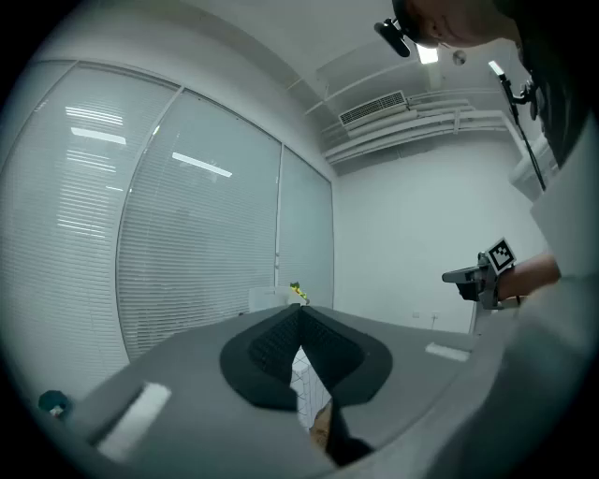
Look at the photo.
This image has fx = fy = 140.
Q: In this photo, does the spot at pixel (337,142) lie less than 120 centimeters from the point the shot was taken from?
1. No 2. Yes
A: 1
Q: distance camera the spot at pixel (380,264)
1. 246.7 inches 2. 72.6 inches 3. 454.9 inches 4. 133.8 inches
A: 2
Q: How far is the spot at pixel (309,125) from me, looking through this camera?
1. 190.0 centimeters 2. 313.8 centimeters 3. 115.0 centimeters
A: 1
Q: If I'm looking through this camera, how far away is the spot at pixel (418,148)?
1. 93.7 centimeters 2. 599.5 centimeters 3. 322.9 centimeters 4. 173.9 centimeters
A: 4
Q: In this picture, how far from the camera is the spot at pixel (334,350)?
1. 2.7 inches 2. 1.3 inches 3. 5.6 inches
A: 1
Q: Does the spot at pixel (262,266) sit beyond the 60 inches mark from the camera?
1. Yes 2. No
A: 2
